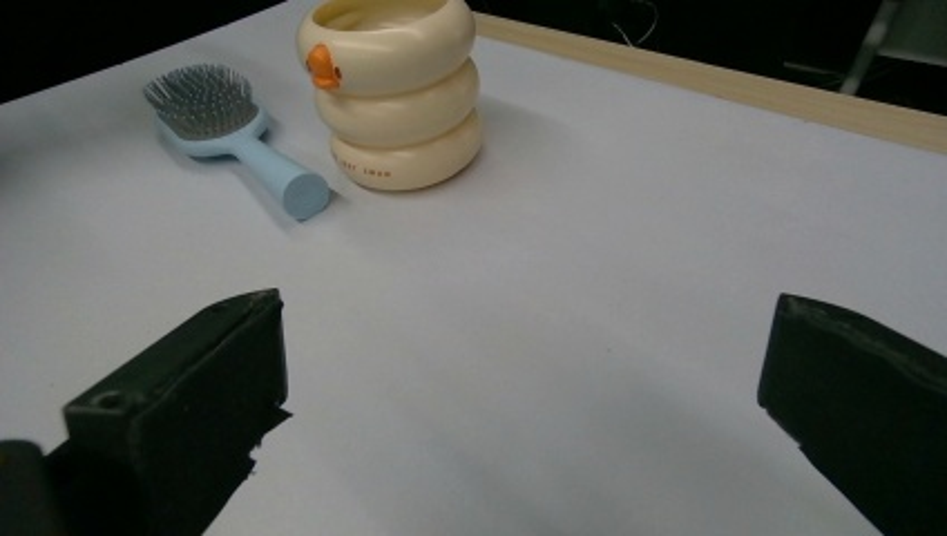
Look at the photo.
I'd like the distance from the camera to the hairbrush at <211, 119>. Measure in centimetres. ~35.5 centimetres
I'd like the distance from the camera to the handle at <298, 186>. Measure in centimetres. ~29.3 centimetres
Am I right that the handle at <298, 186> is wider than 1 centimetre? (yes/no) Yes
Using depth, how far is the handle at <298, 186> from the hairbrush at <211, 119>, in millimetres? ~123 millimetres
